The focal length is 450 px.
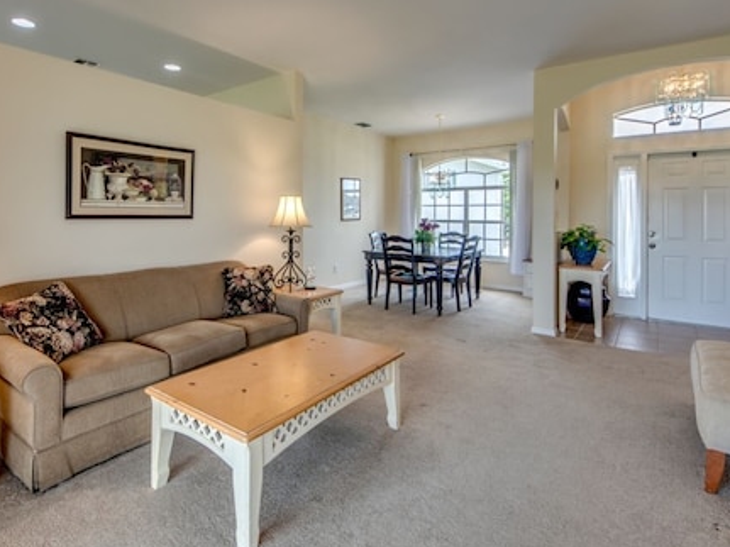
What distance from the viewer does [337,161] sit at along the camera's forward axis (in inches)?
264

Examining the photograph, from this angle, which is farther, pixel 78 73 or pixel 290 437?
pixel 78 73

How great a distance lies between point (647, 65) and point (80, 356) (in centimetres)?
481

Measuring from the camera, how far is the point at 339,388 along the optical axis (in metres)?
2.09

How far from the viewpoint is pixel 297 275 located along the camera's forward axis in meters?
4.56

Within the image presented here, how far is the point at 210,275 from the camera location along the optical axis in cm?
342

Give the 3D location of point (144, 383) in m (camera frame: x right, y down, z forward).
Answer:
(-1.18, 0.58, 2.29)

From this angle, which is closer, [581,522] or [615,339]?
[581,522]

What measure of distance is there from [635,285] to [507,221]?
2210 mm

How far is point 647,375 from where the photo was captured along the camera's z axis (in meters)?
3.71

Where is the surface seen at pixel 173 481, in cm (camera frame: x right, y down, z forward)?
(-90, 96, 205)

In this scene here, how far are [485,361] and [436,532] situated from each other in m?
2.21

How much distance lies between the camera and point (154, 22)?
2982 mm

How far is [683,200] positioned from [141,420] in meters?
5.72

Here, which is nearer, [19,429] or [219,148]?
[19,429]

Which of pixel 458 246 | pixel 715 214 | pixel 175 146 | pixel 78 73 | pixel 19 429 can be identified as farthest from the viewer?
pixel 458 246

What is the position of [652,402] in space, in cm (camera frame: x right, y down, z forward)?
(184, 82, 320)

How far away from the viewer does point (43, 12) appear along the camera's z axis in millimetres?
2756

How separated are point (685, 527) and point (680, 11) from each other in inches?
126

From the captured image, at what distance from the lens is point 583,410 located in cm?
304

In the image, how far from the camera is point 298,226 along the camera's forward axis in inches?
160

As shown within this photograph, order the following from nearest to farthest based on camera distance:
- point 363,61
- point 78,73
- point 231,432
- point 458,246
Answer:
point 231,432 < point 78,73 < point 363,61 < point 458,246

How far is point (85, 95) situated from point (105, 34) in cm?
81
